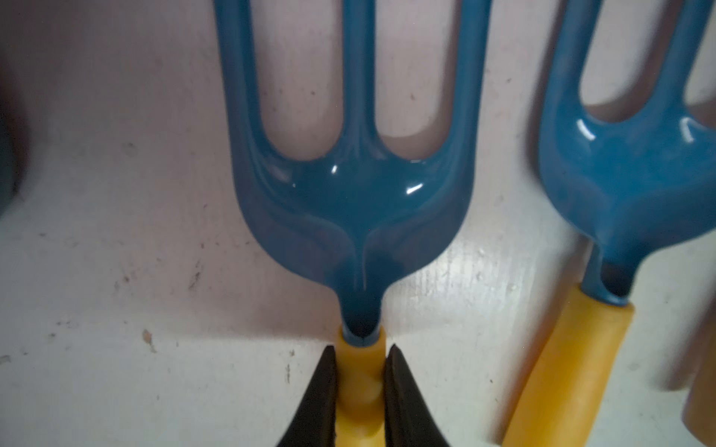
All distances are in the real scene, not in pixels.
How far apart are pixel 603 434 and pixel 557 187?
14.6cm

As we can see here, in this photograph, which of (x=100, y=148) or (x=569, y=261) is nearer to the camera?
(x=100, y=148)

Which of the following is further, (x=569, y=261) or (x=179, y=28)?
(x=569, y=261)

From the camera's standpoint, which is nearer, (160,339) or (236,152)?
(236,152)

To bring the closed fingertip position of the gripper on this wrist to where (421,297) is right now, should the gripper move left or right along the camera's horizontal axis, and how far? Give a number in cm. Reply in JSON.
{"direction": "right", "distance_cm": 2.5}

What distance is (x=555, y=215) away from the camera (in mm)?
90

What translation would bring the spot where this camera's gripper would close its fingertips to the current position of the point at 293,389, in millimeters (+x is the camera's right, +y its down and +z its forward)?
(-30, 21, 18)

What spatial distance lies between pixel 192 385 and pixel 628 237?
17.7cm

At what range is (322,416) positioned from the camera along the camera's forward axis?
0.213 feet

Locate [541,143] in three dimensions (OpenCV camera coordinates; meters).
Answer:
(0.057, -0.022, 0.078)

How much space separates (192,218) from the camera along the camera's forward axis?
0.278 feet

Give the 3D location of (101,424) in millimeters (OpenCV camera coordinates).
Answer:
(-117, 87, 113)

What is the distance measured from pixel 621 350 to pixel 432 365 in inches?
3.48

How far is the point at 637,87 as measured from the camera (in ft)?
0.251

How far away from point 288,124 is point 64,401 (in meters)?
0.149

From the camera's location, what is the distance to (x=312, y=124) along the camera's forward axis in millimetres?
77

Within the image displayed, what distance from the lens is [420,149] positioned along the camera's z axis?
0.080m

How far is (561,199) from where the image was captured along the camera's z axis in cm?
8.2

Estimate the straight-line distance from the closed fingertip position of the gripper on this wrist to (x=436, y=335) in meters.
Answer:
0.036

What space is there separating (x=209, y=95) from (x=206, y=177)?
2.3 cm

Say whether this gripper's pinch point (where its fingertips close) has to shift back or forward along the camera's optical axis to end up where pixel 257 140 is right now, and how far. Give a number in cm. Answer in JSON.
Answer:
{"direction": "back", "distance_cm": 2.0}

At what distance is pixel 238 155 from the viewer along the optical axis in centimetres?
7.7

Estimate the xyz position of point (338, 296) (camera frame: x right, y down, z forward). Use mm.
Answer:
(-7, 26, 92)

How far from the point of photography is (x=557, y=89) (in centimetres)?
7.3

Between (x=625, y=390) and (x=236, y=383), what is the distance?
0.615 ft
